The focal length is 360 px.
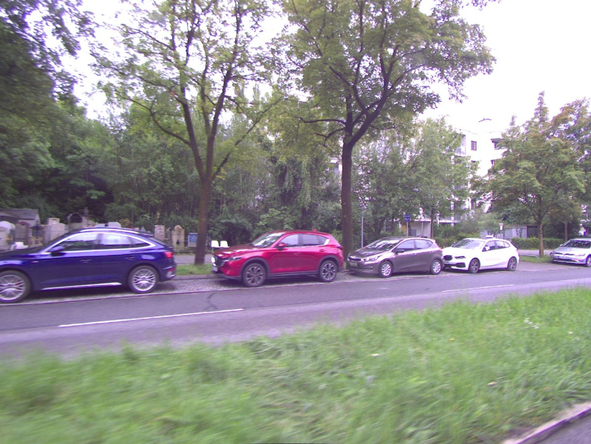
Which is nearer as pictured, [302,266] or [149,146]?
[302,266]

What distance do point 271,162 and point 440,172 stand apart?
12369mm

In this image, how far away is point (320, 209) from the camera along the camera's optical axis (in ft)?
89.1

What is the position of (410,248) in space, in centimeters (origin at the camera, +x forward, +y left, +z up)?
(1410, -443, -98)

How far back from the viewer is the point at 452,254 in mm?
15573

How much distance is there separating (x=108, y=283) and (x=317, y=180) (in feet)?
71.0

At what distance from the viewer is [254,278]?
10.9 meters

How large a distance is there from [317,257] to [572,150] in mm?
17834

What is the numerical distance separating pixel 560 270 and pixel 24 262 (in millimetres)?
18592

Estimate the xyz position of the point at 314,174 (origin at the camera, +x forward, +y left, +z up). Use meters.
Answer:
(27.64, -1.44, 3.43)

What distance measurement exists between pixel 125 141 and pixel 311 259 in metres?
21.3

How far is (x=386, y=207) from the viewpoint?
85.7 ft

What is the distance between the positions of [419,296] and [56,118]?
48.8 ft

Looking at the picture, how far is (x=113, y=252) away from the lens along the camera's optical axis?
9.16 meters

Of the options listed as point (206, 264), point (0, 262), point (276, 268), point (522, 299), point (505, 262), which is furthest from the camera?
point (505, 262)

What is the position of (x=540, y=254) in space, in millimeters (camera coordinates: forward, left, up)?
(22551, -15115, -1928)

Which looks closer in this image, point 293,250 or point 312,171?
point 293,250

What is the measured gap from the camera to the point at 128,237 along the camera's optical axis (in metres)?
9.55

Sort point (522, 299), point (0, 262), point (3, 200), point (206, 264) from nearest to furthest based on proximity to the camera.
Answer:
point (522, 299), point (0, 262), point (206, 264), point (3, 200)

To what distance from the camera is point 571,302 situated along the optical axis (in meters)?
5.62

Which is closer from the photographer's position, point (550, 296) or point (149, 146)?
point (550, 296)

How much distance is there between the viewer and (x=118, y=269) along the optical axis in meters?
9.28

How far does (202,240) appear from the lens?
44.0 feet
